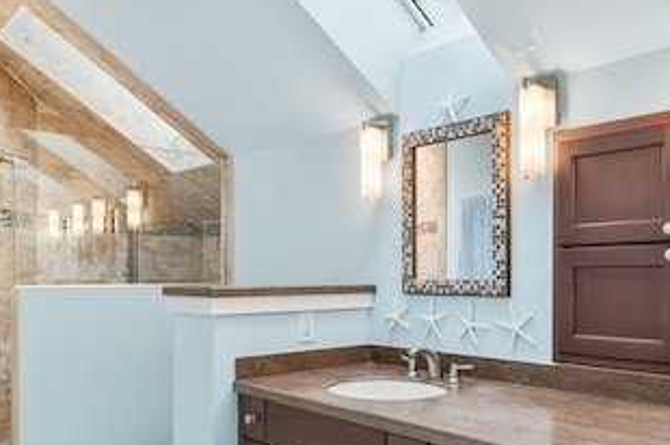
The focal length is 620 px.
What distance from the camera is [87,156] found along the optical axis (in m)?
3.67

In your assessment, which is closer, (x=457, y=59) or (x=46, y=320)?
(x=457, y=59)

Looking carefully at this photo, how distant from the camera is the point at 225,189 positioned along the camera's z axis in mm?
3461

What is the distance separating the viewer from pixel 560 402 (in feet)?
5.49

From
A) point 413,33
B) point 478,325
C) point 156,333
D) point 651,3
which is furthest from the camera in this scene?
point 156,333

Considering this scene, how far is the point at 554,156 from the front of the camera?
195 cm

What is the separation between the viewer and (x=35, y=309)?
2.95m

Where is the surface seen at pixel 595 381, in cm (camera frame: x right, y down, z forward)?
(80, 49, 175)

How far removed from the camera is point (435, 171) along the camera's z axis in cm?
242

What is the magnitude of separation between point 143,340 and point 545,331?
2051 mm

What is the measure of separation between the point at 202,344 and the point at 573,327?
1.24 m

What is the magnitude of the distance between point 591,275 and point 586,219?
0.18m

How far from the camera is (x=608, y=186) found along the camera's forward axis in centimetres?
177

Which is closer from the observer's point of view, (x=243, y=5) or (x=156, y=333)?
(x=243, y=5)

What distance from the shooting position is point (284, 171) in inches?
125

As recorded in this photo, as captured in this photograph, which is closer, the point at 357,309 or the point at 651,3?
the point at 651,3

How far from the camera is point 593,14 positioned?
5.62 ft

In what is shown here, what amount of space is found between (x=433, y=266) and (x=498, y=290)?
346 mm

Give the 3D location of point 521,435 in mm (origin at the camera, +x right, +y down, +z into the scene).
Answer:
(428, 489, 1331)

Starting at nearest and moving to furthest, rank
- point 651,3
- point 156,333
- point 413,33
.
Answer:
point 651,3
point 413,33
point 156,333

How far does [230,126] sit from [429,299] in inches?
55.7

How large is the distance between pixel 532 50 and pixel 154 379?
93.5 inches

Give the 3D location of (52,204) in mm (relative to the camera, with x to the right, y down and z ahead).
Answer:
(-1421, -81, 3607)
